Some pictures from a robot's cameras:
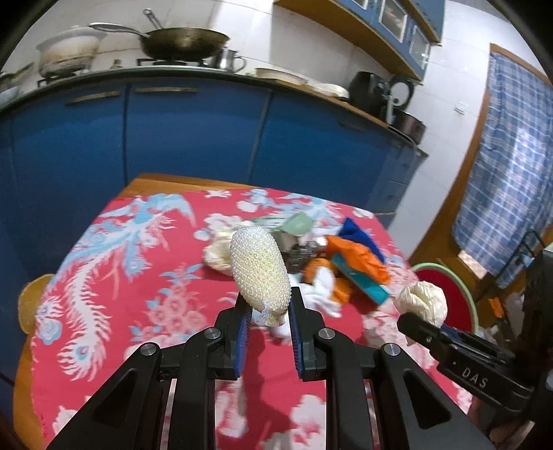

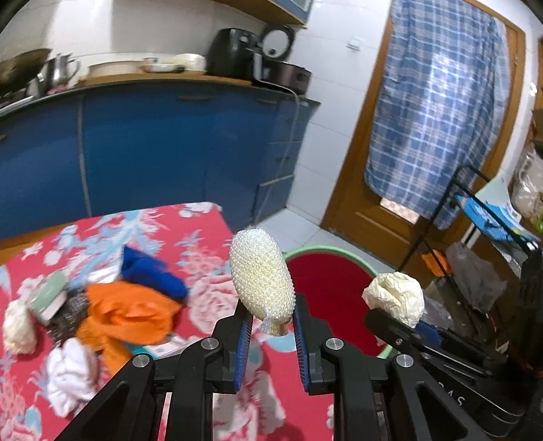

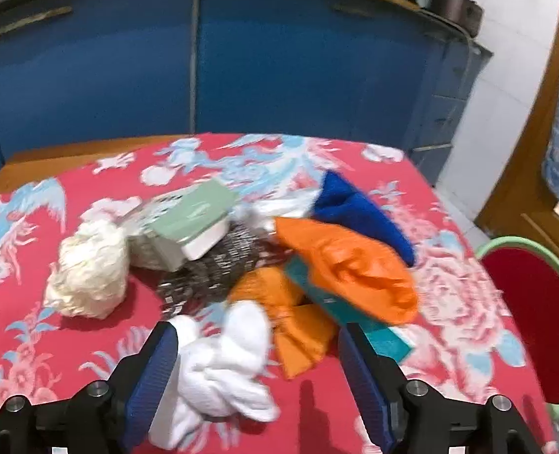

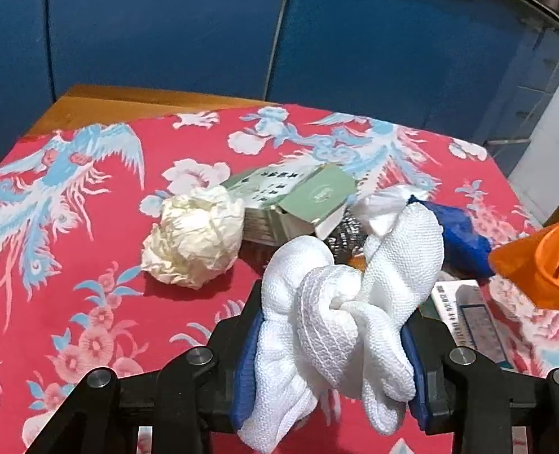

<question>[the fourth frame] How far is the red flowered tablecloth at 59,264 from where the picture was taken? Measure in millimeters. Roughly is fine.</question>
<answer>211</answer>
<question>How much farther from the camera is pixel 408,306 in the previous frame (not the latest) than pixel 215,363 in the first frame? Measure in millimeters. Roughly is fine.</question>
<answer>99</answer>
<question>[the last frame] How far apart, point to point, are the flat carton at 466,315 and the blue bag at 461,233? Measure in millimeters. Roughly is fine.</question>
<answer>68</answer>
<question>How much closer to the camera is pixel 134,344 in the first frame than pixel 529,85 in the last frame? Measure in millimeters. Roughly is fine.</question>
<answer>745</answer>
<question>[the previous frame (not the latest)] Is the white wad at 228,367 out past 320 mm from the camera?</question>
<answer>No</answer>
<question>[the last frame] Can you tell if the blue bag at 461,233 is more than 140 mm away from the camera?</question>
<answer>Yes</answer>
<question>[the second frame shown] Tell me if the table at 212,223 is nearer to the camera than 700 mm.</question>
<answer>Yes</answer>
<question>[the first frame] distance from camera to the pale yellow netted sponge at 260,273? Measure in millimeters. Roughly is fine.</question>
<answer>97</answer>
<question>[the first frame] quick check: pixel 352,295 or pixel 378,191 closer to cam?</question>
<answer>pixel 352,295</answer>
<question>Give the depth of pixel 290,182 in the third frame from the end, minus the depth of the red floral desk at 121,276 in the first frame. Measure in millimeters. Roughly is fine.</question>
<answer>1315</answer>
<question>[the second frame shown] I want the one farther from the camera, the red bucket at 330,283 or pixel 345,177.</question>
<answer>pixel 345,177</answer>
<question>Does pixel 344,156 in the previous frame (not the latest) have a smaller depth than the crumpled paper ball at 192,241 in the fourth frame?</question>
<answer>No</answer>
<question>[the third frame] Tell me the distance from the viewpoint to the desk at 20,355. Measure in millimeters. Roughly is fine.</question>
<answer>137</answer>
